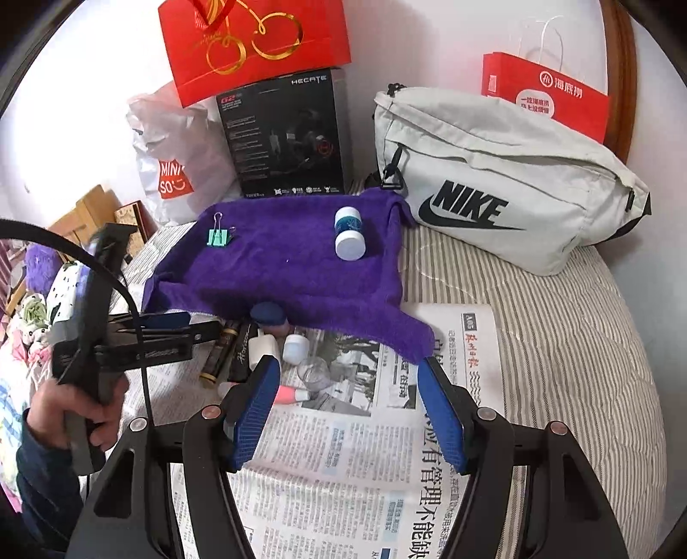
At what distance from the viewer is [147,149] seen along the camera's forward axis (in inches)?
11.31

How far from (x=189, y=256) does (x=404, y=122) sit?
0.373 m

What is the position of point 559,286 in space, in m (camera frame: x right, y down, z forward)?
(0.279, -0.010, 0.271)

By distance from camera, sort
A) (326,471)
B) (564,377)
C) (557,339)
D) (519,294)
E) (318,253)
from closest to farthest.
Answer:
(326,471) < (564,377) < (557,339) < (519,294) < (318,253)

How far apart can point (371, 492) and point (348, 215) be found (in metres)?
0.305

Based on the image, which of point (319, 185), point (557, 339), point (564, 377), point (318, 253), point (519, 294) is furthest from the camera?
point (319, 185)

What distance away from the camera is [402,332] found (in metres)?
0.222

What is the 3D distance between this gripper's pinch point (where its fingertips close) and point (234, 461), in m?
0.080

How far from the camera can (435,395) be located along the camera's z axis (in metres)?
0.088

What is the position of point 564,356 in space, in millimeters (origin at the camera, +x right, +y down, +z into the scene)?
(227, 66, 207)

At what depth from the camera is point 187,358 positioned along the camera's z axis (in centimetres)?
17.7

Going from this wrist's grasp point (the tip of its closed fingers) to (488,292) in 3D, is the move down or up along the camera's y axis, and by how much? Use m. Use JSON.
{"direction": "up", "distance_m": 0.039}

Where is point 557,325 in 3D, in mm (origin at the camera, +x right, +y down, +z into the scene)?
(237, 36, 233)

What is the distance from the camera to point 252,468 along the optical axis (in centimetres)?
17.1

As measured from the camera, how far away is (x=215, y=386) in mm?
227

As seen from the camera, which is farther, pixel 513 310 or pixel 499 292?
pixel 499 292

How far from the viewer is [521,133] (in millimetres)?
240

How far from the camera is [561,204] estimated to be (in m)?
0.212

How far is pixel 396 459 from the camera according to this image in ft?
0.561

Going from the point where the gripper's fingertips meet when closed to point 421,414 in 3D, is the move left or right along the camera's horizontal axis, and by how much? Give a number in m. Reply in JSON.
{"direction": "right", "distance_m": 0.057}

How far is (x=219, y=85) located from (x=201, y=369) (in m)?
0.438

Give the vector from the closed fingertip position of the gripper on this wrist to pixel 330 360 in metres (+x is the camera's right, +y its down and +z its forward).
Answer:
(-0.020, 0.025, 0.111)

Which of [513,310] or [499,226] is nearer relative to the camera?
[513,310]

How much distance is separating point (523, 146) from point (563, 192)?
2.90 inches

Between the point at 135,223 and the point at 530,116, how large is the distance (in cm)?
102.1

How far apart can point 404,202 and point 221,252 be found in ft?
0.926

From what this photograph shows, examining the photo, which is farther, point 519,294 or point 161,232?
point 161,232
